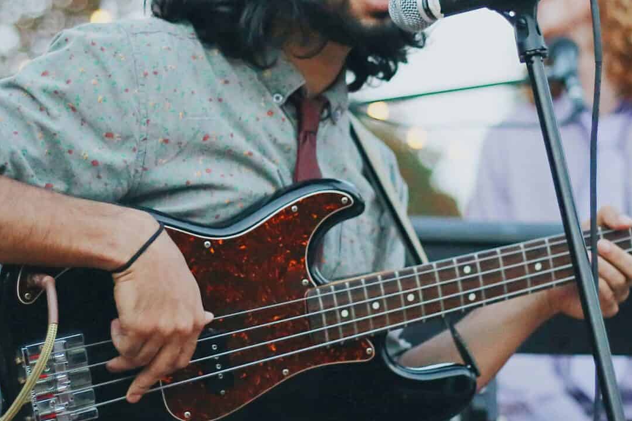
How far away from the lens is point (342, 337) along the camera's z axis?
8.75ft

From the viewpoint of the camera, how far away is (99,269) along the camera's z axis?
2.46 meters

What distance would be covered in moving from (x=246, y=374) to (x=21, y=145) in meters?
0.58

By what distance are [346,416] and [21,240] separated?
2.33 ft

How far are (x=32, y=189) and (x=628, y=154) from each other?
2228mm

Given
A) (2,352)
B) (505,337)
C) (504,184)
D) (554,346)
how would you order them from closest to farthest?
(2,352), (505,337), (554,346), (504,184)

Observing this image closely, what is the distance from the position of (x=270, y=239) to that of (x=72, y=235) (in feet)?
1.30

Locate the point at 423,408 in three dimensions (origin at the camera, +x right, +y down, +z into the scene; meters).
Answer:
(0.20, 0.37, 2.72)

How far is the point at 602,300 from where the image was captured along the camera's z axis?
286cm

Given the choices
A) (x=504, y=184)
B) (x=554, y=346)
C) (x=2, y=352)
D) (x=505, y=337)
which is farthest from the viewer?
(x=504, y=184)

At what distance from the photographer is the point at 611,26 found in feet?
14.1

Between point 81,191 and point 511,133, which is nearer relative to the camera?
point 81,191

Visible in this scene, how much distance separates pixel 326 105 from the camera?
9.63 ft

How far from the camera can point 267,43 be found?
280 cm

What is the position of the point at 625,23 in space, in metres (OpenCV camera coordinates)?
(0.93, -0.56, 4.27)

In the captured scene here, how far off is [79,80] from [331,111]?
0.62m

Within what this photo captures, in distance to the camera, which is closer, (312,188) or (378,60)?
(312,188)

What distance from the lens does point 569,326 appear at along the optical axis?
346 cm

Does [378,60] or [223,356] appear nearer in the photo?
[223,356]

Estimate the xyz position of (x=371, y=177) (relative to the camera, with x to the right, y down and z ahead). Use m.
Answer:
(0.12, -0.07, 3.02)

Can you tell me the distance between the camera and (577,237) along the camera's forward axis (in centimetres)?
230

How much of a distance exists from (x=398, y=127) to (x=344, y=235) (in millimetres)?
1283

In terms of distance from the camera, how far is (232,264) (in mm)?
2603
